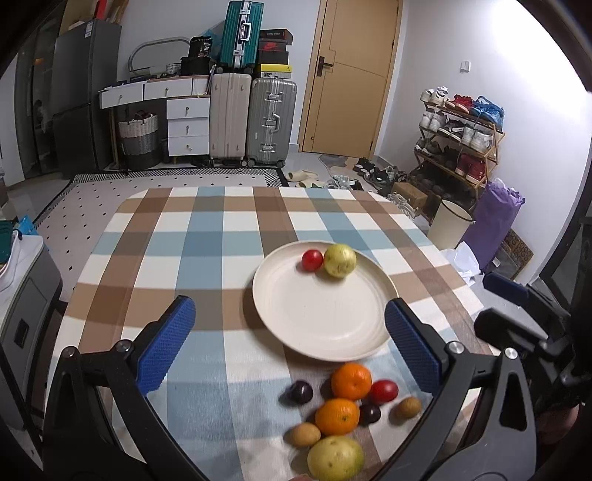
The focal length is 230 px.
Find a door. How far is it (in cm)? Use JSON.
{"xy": [351, 74], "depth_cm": 186.8}
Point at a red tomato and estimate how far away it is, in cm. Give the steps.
Pixel: (312, 259)
Edges: (300, 260), (323, 260)
Span in pixels = 323 - 300 = 23 px
Real span ≈ 3.2 cm
Distance = focal length × real span / span in pixels = 230 × 3.2 / 23 = 32.0 cm
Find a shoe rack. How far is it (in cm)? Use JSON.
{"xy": [458, 140], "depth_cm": 108.9}
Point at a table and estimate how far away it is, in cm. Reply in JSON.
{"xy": [155, 259], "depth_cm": 30.5}
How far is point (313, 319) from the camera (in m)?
0.266
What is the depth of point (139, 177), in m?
1.448
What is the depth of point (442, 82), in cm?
133.4
